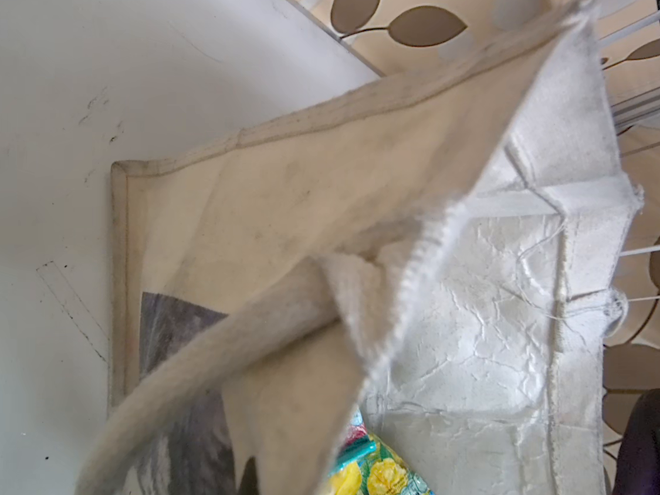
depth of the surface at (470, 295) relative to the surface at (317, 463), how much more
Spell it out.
twenty-one centimetres
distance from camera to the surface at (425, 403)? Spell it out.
thirty-two centimetres
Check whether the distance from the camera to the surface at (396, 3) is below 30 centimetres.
no
